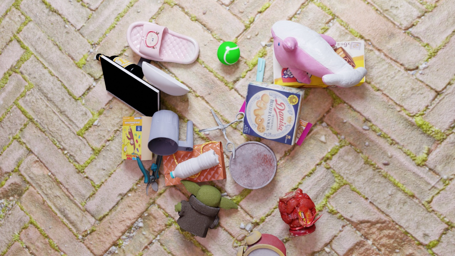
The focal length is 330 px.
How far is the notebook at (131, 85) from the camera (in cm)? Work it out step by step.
Edges: (95, 57), (160, 99)
Actual span ≈ 22.3 cm
Span in pixels = √((160 − 95)² + (99 − 57)²) = 77 px
Distance from the camera = focal length × actual span / span in pixels = 330 × 22.3 / 77 = 95.6 cm
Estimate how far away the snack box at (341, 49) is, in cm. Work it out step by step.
Edges: (273, 66), (364, 62)
Actual span ≈ 24.4 cm
Span in pixels = √((364 − 273)² + (66 − 62)²) = 91 px
Distance from the camera = focal length × actual span / span in pixels = 330 × 24.4 / 91 = 88.5 cm
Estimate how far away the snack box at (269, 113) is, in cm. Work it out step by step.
Edges: (276, 84), (267, 139)
Actual span ≈ 14.7 cm
Span in pixels = √((276 − 267)² + (139 − 84)²) = 56 px
Distance from the camera = focal length × actual span / span in pixels = 330 × 14.7 / 56 = 86.6 cm
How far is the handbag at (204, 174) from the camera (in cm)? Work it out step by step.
Edges: (163, 167), (224, 160)
Actual span ≈ 17.7 cm
Span in pixels = √((224 − 163)² + (167 − 160)²) = 61 px
Distance from the camera = focal length × actual span / span in pixels = 330 × 17.7 / 61 = 95.8 cm
